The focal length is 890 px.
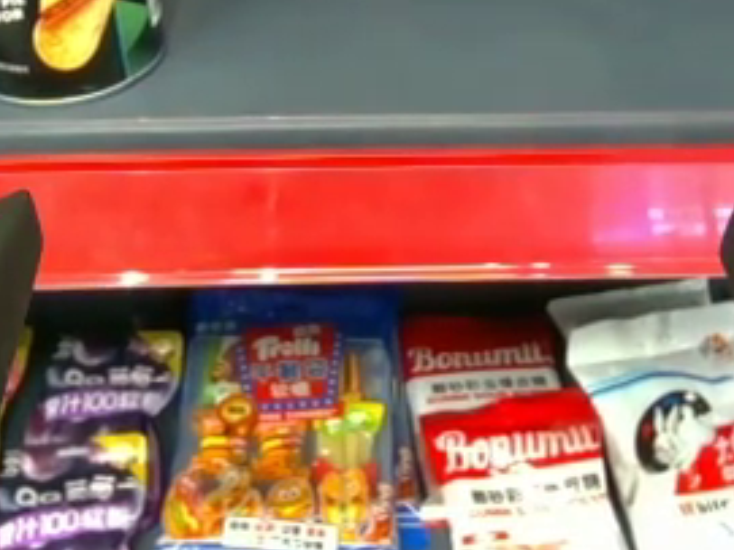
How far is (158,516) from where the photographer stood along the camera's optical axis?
60.9 centimetres

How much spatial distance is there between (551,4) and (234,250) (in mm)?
150

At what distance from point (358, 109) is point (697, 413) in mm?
466

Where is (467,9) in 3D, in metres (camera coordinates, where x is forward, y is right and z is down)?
(0.317, 0.035, -0.094)

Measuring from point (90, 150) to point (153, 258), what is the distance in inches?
1.46

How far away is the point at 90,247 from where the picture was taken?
0.856 ft

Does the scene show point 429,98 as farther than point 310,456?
No

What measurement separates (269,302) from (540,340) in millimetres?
217

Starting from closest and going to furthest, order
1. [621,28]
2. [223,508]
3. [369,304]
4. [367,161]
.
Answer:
1. [367,161]
2. [621,28]
3. [223,508]
4. [369,304]

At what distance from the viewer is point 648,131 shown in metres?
0.27

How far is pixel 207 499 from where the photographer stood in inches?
23.35

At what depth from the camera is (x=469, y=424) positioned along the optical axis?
2.096 ft

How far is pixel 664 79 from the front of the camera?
28.5cm

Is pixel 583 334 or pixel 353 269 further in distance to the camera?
pixel 583 334

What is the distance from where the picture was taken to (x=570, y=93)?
0.913 ft

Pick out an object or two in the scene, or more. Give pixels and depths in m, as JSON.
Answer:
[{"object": "snack bags", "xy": [299, 440], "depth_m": 0.624}]

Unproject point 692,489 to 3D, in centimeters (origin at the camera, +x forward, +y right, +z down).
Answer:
(61.4, 21.9, 14.5)

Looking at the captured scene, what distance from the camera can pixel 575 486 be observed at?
605 mm
